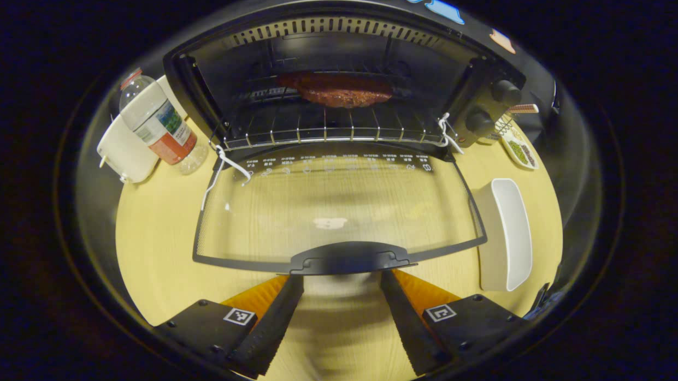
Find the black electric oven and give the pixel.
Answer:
(336, 43)

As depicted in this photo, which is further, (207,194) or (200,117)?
(207,194)

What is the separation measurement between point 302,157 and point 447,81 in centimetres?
19.4

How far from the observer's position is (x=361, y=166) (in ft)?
0.642

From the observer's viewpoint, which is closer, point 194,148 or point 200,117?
point 200,117

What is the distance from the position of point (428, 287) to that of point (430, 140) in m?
0.166

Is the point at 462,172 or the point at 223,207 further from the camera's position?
the point at 462,172

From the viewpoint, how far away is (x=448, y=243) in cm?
15.3

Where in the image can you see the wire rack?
(325,129)

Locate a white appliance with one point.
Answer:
[124,153]

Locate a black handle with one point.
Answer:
[350,257]

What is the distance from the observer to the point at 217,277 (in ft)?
0.433

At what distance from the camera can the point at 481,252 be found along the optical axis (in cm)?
14.6

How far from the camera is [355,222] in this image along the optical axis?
0.544 ft

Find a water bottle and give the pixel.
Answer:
(156,123)

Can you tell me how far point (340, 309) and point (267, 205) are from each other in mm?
139

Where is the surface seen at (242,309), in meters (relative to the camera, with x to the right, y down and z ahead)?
(-0.056, 0.077, 0.066)

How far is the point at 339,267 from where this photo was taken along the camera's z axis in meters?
0.115

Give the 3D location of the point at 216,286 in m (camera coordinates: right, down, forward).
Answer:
(-0.133, 0.117, 0.127)

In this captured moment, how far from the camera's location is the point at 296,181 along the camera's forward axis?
0.185 meters

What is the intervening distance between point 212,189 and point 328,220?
15.0cm

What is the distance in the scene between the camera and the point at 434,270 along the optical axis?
0.145 metres

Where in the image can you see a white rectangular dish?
(506, 234)
